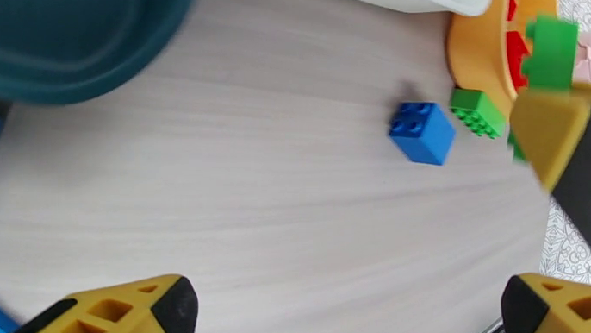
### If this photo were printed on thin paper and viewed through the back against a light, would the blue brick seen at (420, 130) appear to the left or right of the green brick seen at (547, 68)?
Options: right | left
right

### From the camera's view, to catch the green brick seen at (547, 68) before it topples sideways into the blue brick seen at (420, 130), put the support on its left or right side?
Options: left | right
left

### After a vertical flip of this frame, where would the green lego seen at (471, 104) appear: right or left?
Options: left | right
right

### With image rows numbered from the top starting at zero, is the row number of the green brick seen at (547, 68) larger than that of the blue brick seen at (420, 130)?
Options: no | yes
no

